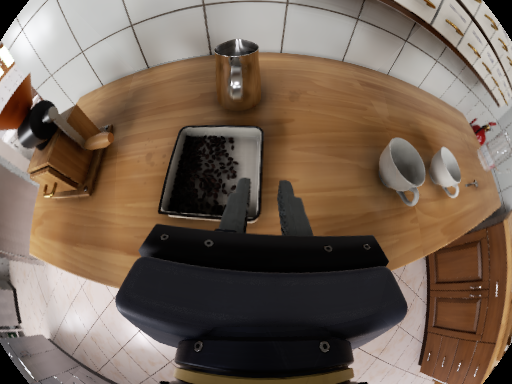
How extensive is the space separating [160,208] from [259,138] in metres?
0.179

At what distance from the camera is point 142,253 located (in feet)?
0.202

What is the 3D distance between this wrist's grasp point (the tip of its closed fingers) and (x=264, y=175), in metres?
0.096

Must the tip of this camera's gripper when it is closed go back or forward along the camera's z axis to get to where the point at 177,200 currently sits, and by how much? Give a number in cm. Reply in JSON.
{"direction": "forward", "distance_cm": 6.9}

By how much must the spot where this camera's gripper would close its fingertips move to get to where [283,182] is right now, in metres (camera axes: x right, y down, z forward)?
(0.016, -0.005, -0.009)

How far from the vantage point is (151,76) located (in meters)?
0.361

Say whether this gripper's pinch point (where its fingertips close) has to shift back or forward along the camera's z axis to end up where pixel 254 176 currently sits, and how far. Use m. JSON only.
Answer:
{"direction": "forward", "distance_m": 0.089}

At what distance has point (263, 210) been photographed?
239 millimetres

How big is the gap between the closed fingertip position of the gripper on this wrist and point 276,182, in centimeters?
9.3

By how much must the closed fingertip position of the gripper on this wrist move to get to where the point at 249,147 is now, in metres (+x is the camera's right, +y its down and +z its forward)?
(-0.018, -0.066, 0.107)

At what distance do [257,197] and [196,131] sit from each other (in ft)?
0.489

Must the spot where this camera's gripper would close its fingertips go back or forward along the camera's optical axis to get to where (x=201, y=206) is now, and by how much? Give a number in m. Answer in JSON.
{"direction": "forward", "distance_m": 0.065}

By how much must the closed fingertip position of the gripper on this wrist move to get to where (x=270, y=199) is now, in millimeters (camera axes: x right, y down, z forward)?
(12, 13, 81)

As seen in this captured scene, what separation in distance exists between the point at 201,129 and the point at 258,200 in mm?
147

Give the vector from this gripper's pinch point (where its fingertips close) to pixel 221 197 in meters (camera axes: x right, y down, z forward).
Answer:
(-0.055, 0.011, 0.077)

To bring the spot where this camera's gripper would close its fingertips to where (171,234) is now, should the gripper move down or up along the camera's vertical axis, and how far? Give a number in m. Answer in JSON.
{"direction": "down", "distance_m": 0.022}

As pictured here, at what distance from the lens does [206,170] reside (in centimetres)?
25.0

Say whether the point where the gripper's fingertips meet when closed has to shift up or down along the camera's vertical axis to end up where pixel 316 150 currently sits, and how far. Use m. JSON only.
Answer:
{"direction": "up", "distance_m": 0.065}

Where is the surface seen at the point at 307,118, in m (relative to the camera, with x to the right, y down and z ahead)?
(0.095, -0.135, 0.301)

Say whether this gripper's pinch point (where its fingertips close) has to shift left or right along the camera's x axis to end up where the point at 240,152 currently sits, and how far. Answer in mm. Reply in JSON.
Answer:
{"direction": "left", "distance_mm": 31}
